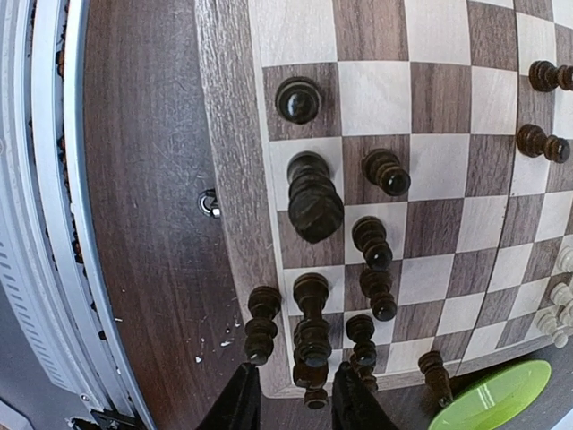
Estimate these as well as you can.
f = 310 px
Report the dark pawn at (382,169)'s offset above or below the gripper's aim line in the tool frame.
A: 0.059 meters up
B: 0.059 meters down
A
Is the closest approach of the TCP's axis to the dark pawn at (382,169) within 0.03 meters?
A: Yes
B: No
B
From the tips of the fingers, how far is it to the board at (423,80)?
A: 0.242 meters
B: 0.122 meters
B
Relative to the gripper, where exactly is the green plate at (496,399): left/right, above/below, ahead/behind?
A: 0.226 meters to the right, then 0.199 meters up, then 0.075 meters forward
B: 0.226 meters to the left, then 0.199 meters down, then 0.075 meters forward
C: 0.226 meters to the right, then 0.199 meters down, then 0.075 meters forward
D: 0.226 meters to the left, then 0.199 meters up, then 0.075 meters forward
C
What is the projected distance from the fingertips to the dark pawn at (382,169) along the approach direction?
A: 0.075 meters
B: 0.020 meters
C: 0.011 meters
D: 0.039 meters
D
